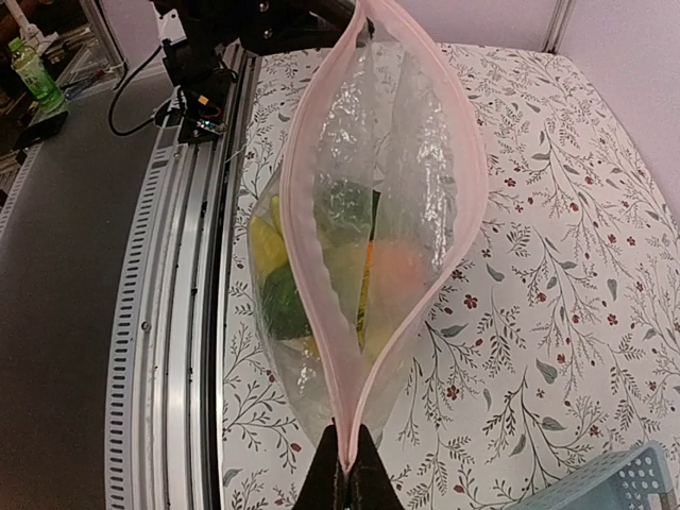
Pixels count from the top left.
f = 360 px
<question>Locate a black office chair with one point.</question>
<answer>No black office chair in view, so I can't say.</answer>
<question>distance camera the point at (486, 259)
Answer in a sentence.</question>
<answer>The estimated depth of the point at (486, 259) from the camera is 41.3 cm.</answer>
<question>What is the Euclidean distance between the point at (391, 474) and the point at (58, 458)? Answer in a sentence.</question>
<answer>The distance from the point at (391, 474) to the point at (58, 458) is 39.9 cm.</answer>
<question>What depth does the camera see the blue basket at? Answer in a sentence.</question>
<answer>The photo places the blue basket at a depth of 25.9 cm.</answer>
